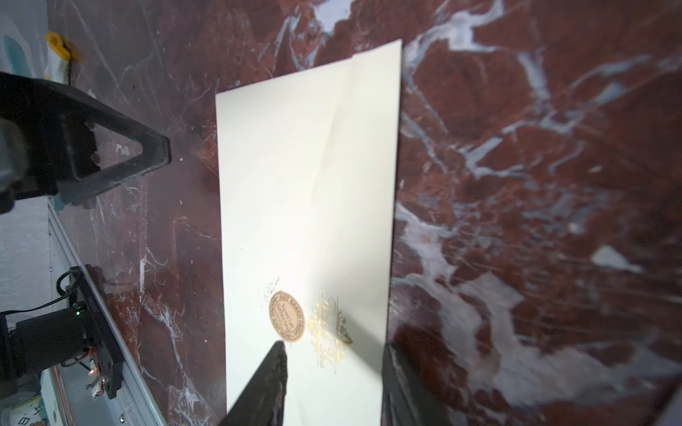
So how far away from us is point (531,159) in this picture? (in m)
Approx. 0.068 meters.
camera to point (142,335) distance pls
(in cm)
Approx. 25.0 centimeters.
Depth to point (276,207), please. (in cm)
Approx. 12.4 centimeters.
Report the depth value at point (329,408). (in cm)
Approx. 11.5 centimeters.
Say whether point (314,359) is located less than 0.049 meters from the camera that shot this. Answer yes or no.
No.
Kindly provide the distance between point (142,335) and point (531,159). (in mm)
Approx. 341 millimeters.
